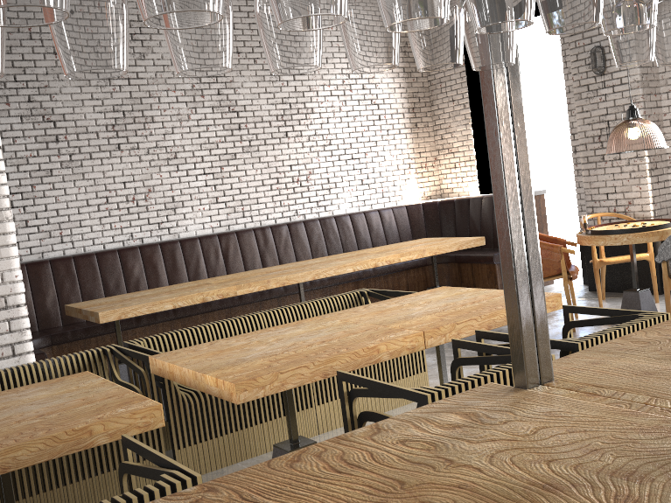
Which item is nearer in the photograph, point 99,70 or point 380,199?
point 99,70

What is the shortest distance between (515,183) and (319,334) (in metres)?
2.53

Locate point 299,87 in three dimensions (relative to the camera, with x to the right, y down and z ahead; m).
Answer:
(-0.44, -2.04, 9.60)

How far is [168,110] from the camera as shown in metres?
8.68

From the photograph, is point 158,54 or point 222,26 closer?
point 222,26

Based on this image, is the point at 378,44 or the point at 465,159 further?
the point at 465,159

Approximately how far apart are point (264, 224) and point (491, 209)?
2760 mm

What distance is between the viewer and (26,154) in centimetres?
789

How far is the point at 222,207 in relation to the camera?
9041 millimetres

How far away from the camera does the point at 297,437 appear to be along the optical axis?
3.89m

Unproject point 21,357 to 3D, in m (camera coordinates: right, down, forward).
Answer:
(-1.77, 0.60, 4.49)

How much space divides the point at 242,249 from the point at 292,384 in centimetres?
541

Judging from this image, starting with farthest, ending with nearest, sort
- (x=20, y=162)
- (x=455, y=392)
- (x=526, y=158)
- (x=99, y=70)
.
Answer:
(x=20, y=162) → (x=455, y=392) → (x=526, y=158) → (x=99, y=70)

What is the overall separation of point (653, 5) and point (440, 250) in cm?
689

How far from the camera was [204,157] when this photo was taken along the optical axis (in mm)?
8914

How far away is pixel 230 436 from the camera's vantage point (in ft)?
14.6

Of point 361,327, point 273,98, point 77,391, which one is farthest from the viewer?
point 273,98

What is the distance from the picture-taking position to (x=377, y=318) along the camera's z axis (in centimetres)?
422

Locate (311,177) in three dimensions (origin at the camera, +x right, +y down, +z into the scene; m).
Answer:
(-0.30, -0.93, 9.68)

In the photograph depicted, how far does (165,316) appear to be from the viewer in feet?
25.0

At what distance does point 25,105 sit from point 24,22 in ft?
25.6

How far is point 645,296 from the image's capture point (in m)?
6.72

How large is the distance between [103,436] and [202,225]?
6130 mm
